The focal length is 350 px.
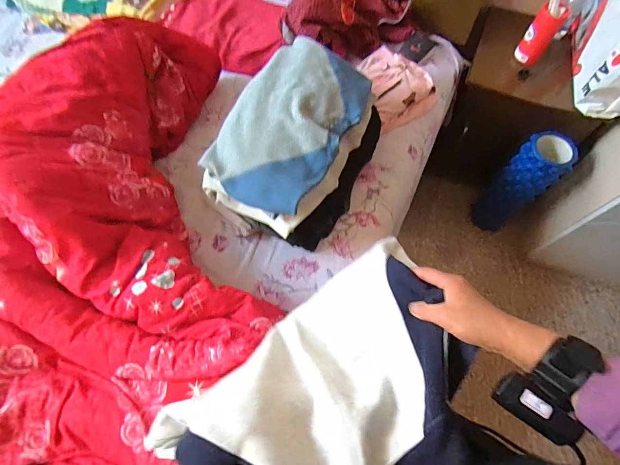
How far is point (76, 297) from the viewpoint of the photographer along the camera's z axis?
0.649 m

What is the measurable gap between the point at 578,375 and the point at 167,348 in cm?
58.4

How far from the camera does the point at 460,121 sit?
113.7cm

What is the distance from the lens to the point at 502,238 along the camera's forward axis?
126.7 centimetres

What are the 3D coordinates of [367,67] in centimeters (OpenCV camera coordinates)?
(15.5, -44.3, 94.2)

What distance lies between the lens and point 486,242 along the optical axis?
1.289 meters

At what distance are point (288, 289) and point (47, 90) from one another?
63.0 cm

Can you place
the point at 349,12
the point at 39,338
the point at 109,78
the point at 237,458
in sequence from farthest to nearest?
the point at 349,12 > the point at 109,78 > the point at 39,338 > the point at 237,458

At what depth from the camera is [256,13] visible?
1007 millimetres

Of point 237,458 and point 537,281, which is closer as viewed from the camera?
point 237,458

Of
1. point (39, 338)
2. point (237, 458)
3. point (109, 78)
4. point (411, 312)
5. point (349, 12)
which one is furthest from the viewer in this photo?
point (349, 12)

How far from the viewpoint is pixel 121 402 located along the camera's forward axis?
0.600 meters

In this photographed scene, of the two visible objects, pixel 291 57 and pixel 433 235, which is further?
pixel 433 235

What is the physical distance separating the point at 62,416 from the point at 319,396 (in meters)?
0.480

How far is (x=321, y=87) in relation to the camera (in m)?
0.748

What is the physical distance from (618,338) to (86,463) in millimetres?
1502

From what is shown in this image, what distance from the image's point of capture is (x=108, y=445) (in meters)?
0.579

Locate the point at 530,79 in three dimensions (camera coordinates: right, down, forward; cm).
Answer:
(63.4, -44.2, 100.8)

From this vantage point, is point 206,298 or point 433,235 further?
point 433,235

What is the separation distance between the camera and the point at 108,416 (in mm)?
597

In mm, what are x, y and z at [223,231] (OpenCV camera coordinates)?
(-204, -2, 823)

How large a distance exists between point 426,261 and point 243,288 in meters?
0.740

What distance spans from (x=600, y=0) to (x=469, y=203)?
0.648 m
